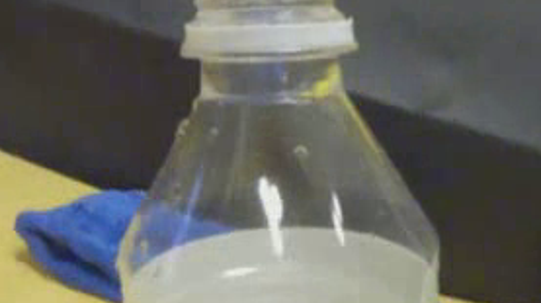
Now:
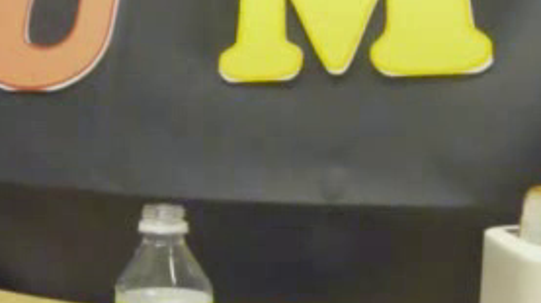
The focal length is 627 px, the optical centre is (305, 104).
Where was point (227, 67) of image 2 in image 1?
out of view
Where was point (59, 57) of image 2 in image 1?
out of view
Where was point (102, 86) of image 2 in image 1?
out of view
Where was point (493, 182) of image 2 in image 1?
out of view
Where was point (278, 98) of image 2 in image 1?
out of view
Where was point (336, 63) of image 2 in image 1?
out of view
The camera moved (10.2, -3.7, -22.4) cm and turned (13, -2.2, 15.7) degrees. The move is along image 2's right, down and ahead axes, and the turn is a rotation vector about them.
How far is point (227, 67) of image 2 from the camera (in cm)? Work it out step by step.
Same point in image 1: out of view, so can't triangulate
Depth by eye ≈ 82.9 cm
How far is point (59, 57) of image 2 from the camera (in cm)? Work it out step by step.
Same point in image 1: out of view, so can't triangulate
Depth by eye ≈ 92.5 cm
